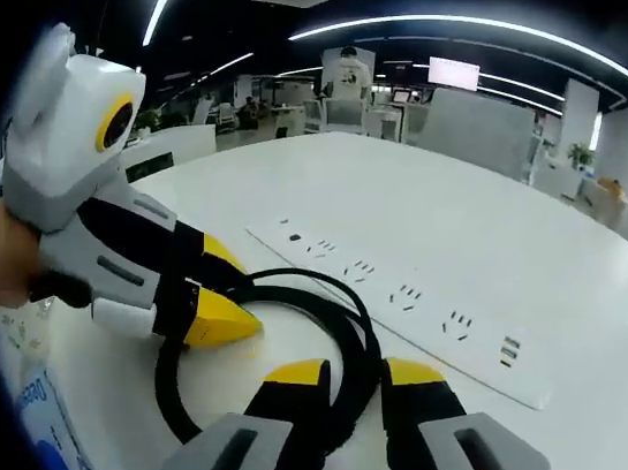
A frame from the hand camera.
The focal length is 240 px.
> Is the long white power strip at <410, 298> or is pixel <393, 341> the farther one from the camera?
The farther one is the long white power strip at <410, 298>.
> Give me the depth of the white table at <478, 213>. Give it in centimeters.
28.1 centimeters from the camera.
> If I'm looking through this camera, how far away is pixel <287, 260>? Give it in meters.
Approximately 0.203 meters.
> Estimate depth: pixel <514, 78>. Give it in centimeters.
Estimated at 280.7 centimeters.
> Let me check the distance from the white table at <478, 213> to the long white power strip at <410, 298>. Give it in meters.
approx 0.211 meters
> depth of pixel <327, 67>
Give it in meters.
About 4.183 meters from the camera.
